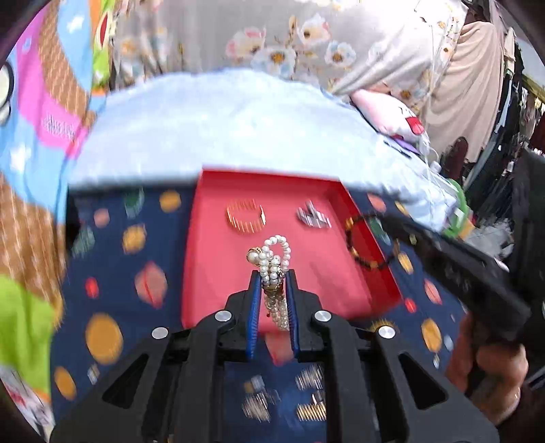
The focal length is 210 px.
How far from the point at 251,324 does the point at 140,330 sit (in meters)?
0.181

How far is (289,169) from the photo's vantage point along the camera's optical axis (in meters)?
0.378

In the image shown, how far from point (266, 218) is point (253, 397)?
24.8cm

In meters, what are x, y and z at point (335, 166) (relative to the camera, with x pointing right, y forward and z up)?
(0.138, 0.436, 0.121)

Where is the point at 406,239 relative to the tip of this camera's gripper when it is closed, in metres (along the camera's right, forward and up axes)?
(0.105, 0.009, 0.021)

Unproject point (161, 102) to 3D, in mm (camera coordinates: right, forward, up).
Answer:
(-350, 518, 376)

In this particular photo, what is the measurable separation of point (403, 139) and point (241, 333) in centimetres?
112.8

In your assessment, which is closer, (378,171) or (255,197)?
(255,197)

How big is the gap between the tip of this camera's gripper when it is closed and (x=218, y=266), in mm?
137

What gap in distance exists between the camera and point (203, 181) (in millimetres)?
312

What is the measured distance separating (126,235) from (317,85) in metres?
1.123

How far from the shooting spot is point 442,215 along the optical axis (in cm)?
54.3

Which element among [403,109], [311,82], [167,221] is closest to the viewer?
[167,221]

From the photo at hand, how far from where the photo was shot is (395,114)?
775 millimetres

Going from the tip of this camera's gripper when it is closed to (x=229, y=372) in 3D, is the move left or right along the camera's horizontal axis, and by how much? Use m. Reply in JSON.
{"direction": "left", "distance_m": 0.042}

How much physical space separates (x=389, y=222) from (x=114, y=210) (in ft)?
1.236

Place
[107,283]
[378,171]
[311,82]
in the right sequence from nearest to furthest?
[107,283] → [378,171] → [311,82]

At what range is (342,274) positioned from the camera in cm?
27.9

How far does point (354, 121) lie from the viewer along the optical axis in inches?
32.80

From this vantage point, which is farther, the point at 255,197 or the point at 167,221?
the point at 255,197

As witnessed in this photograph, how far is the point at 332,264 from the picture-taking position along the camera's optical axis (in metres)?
0.287

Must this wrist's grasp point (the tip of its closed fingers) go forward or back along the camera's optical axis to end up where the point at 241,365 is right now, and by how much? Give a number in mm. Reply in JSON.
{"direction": "forward", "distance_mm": 42}

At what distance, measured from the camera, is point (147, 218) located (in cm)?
27.5

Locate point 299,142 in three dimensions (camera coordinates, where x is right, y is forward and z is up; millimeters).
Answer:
(65, 475, 188)

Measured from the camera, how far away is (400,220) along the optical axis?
0.514ft

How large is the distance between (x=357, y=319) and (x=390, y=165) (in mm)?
503
